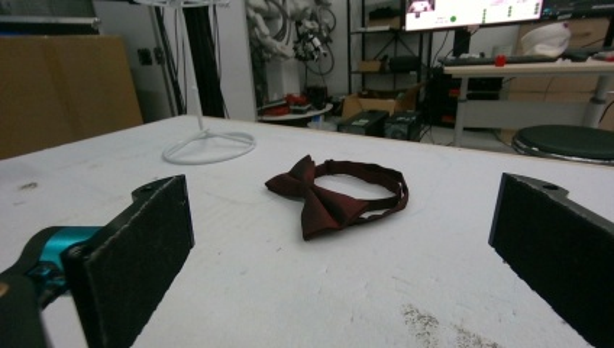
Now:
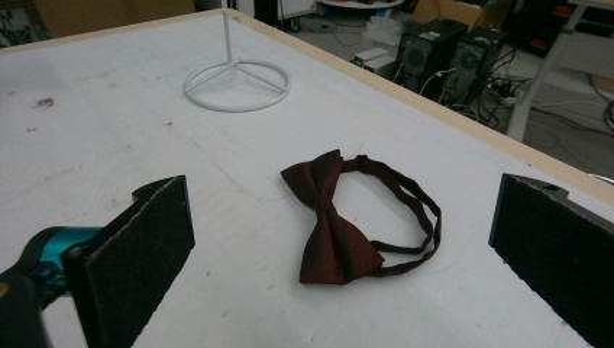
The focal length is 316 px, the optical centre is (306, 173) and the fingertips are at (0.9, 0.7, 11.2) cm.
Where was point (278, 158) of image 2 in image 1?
[260, 180]
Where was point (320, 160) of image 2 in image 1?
[296, 167]
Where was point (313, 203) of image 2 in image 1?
[299, 191]
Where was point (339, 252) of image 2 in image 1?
[330, 210]
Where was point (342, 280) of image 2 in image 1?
[339, 226]
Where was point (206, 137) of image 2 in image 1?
[191, 179]
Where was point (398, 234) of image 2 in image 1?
[376, 195]
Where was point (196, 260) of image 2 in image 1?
[205, 247]
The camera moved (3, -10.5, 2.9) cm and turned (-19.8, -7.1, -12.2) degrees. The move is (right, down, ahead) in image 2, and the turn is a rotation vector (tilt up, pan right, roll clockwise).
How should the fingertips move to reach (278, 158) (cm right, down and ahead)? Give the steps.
Match in image 1: (260, 180)
Lens distortion: small
Corrected for the turn = (260, 180) rotated by (19.8, 7.1, 12.2) degrees = (310, 62)
Disparity in y = 62 − 158 = -96 px
Pixels from centre = 62 − 173 = -111 px
Depth = (focal length × move down − pixels from centre × move ahead) / disparity = (316 × (-10.5) − (-111) × 2.9) / (-96) = (-3318 − (-321.9)) / (-96) = -2996.1 / (-96) = 31.2 cm
Right of the camera = (x − centre x) × depth / focal length = (278 − 306) × 31.2 / 316 = -2.8 cm
Down from the camera = (y − centre y) × depth / focal length = (158 − 173) × 31.2 / 316 = -1.5 cm
From the fingertips = (right, down, depth) − fingertips = (-2.8, -1.5, 31.2) − (0.9, 0.7, 11.2) = (-3.7, -2.2, 20.0) cm
Between the fingers? no
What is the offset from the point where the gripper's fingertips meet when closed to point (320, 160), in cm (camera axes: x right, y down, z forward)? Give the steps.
Match in image 1: (296, 167)
Lens distortion: small
Corrected for the turn = (296, 167) rotated by (19.8, 7.1, 12.2) degrees = (350, 55)
Disparity in y = 55 − 160 = -105 px
Pixels from centre = 55 − 173 = -118 px
Depth = (focal length × move down − pixels from centre × move ahead) / disparity = (316 × (-10.5) − (-118) × 2.9) / (-105) = (-3318 − (-342.2)) / (-105) = -2975.8 / (-105) = 28.3 cm
Right of the camera = (x − centre x) × depth / focal length = (320 − 306) × 28.3 / 316 = 1.3 cm
Down from the camera = (y − centre y) × depth / focal length = (160 − 173) × 28.3 / 316 = -1.2 cm
From the fingertips = (right, down, depth) − fingertips = (1.3, -1.2, 28.3) − (0.9, 0.7, 11.2) = (0.4, -1.9, 17.1) cm
Between the fingers? no
